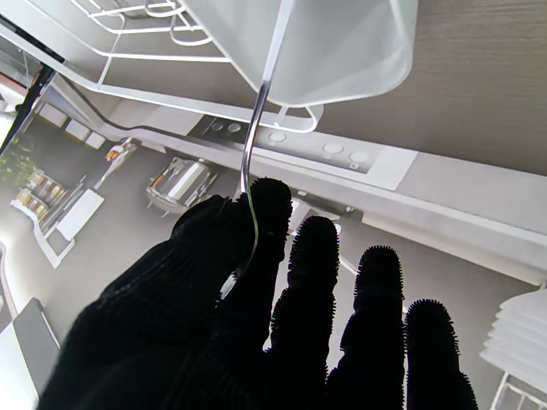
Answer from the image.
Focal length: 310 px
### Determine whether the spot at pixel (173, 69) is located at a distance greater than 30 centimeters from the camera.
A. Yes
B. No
A.

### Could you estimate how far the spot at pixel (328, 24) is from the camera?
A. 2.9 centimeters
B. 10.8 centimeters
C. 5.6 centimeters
B.

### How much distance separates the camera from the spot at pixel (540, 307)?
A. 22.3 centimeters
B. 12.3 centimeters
A.

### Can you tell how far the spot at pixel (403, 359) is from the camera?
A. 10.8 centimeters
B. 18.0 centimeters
A.

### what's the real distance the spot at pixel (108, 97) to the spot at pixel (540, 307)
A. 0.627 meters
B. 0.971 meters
B.

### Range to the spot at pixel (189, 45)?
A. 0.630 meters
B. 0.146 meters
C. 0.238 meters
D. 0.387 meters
D.

